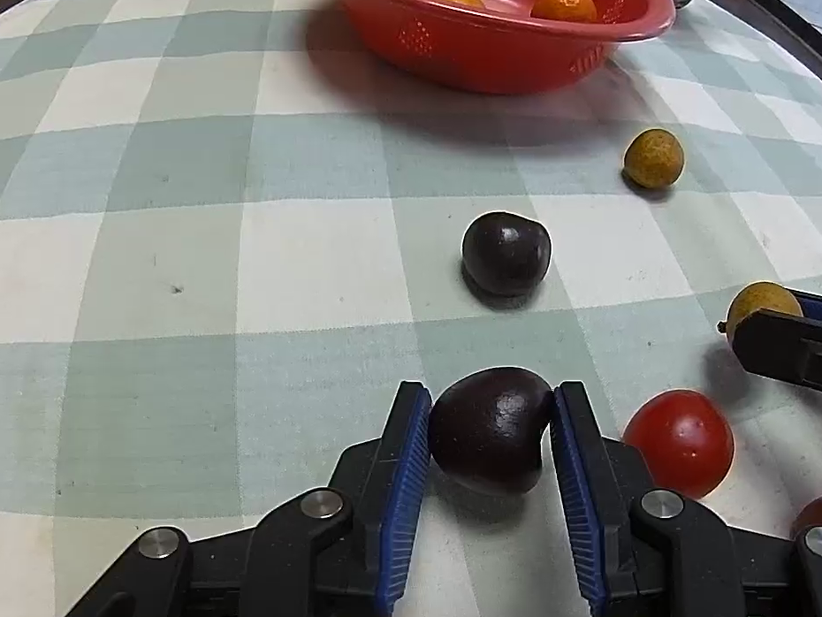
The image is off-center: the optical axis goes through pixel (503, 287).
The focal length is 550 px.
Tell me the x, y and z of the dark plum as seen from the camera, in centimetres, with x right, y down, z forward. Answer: (0.0, 3.6, 11.0)
